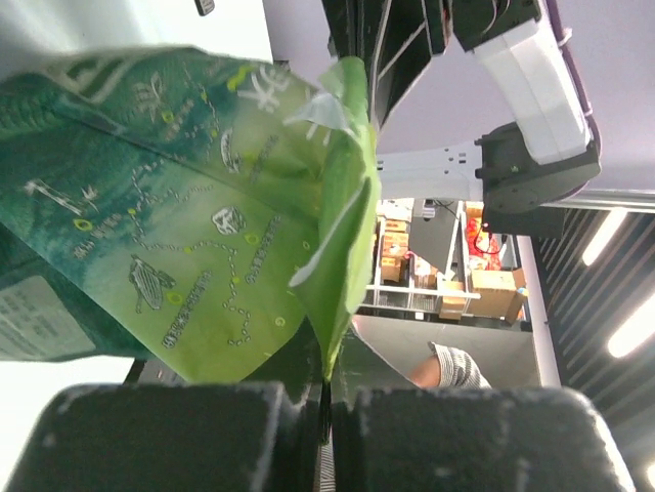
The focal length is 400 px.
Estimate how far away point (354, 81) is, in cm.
13.5
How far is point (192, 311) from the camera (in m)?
0.152
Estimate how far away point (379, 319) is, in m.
4.448
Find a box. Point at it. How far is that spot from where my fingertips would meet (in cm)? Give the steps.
Where the fingertips would meet: at (326, 297), depth ≈ 14.9 cm
Box: at (501, 299), depth ≈ 426.0 cm
Forward = object depth − fingertip depth = 426.0 − 14.9 = 411.1 cm
Right of the fingertips ≈ 182.9 cm
Down from the fingertips ≈ 52.1 cm
Straight-line distance = √(forward² + right² + down²) = √(411.1² + 182.9² + 52.1²) = 453.0 cm
